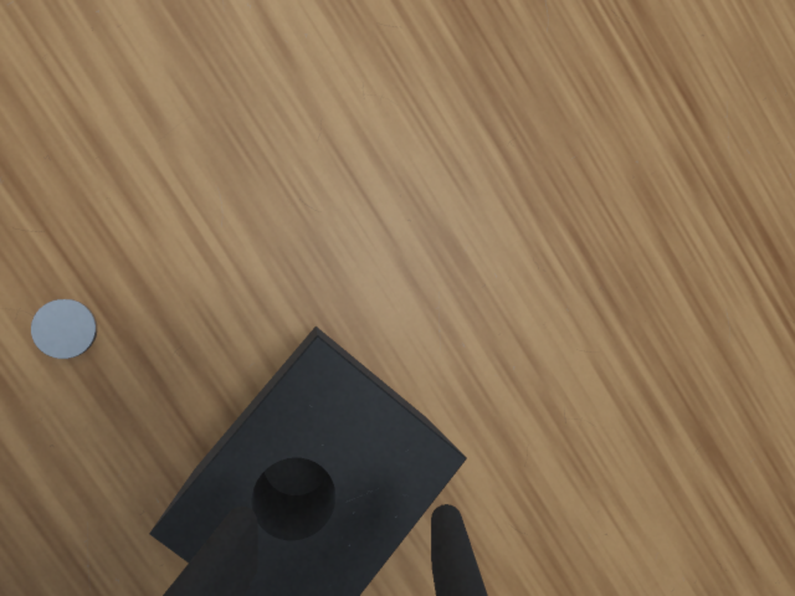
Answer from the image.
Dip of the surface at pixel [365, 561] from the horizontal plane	0 deg
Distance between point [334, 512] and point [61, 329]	11.7 cm
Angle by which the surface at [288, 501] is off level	89 deg
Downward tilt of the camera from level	81 deg
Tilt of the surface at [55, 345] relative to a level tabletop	0 deg
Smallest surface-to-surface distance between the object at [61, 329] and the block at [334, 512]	5.5 cm
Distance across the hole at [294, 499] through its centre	2.2 cm
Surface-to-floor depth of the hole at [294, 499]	3.4 cm
